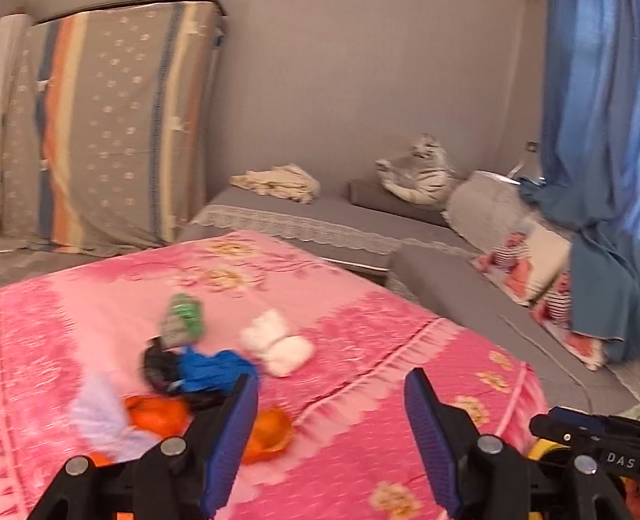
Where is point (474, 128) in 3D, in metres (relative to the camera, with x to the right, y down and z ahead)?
(1.220, -1.083, 2.408)

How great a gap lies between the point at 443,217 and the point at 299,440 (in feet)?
7.574

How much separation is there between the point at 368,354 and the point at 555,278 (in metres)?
1.140

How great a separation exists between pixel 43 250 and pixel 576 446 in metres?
2.582

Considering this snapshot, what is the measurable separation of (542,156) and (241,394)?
224.1 centimetres

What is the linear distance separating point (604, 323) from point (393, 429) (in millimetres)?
987

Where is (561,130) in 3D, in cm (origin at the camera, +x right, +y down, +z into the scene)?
(139.9, -80.5, 153.9)

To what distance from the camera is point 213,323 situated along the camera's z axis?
46.7 centimetres

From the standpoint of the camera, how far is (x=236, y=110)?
2.238 metres

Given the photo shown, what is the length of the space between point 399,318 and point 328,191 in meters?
2.025

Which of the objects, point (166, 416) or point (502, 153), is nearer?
point (166, 416)

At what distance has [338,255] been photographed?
1628mm

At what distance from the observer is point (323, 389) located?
38.2 centimetres

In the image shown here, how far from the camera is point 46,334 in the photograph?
345mm

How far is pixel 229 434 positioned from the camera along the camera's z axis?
0.083m

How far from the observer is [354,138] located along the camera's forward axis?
2382 mm

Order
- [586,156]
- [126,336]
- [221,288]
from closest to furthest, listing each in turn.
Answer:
1. [126,336]
2. [221,288]
3. [586,156]

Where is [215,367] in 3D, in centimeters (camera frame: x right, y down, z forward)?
(-10.6, 10.7, 32.3)

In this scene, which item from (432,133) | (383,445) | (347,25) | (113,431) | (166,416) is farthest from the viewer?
(432,133)

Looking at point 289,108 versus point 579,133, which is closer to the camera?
point 579,133

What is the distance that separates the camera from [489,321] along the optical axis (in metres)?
0.975

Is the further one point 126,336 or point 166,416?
point 126,336

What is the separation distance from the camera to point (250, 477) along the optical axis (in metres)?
0.249
